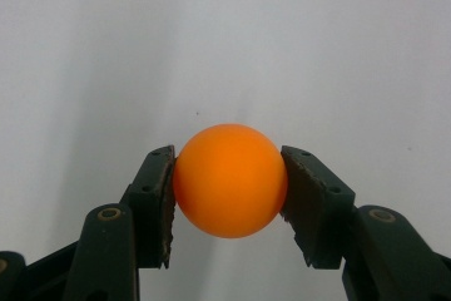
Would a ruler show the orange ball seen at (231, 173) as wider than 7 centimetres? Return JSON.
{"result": false}
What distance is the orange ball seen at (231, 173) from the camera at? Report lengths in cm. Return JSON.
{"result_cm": 7.7}
